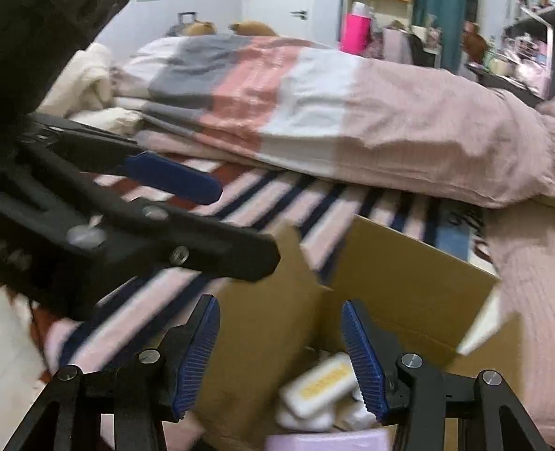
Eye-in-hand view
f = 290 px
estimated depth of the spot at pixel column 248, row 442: 8.4 inches.
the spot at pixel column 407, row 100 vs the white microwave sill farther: No white microwave sill in view.
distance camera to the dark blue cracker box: Not visible.
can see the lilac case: Yes.
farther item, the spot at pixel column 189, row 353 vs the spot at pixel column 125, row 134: The spot at pixel column 125, row 134.
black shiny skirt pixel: No black shiny skirt visible.
